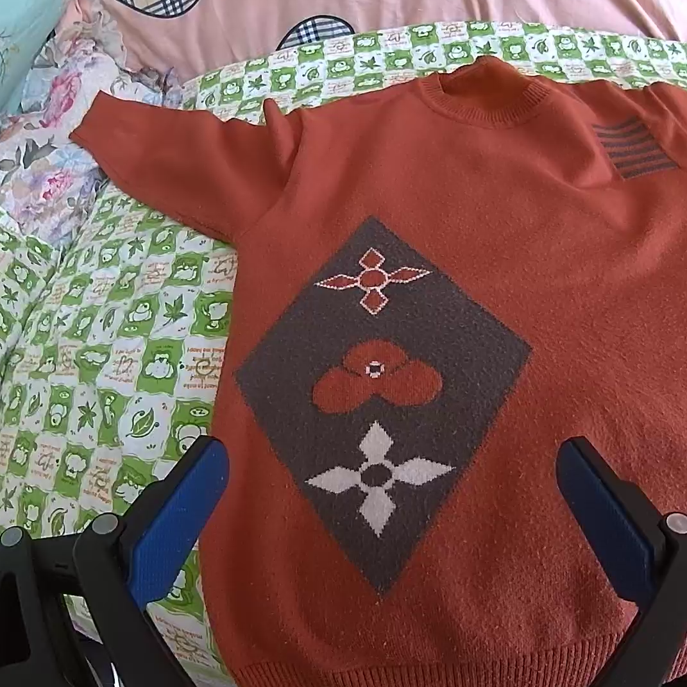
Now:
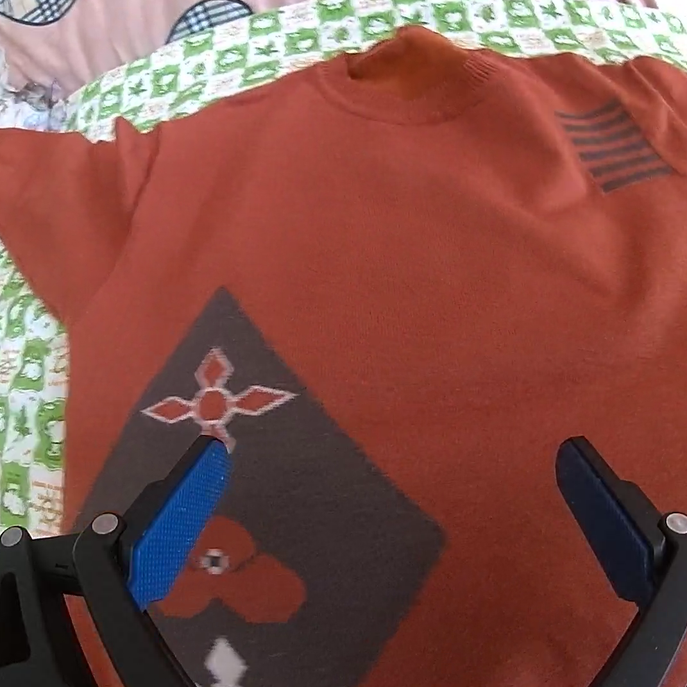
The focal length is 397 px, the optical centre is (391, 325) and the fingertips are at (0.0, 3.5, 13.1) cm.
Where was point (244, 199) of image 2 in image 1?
[379, 166]
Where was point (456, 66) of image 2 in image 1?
[521, 90]
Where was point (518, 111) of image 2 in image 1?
[565, 122]
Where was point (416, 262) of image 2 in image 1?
[503, 208]
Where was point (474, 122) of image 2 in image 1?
[535, 128]
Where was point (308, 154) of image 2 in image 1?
[422, 142]
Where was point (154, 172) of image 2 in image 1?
[303, 143]
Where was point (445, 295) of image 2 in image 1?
[523, 227]
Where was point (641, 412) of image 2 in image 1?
[648, 297]
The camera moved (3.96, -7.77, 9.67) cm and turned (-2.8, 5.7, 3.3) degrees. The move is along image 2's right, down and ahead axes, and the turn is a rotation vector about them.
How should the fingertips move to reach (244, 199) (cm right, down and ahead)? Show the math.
Match in image 1: (379, 166)
Lens distortion: too large to triangulate
Depth ≈ 22.5 cm
Right of the camera ≈ -9.1 cm
Down from the camera ≈ -7.8 cm
From the fingertips = (right, down, depth) − fingertips = (-9.1, -7.8, 22.5) − (0.0, 3.5, 13.1) = (-9.1, -11.3, 9.4) cm
Would closing now pinch that exact spot? no
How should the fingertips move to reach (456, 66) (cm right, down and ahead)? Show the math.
Match in image 1: (521, 90)
Lens distortion: too large to triangulate
Depth ≈ 24.3 cm
Right of the camera ≈ 4.8 cm
Down from the camera ≈ -19.0 cm
From the fingertips = (right, down, depth) − fingertips = (4.8, -19.0, 24.3) − (0.0, 3.5, 13.1) = (4.8, -22.5, 11.2) cm
Would closing now pinch that exact spot? no
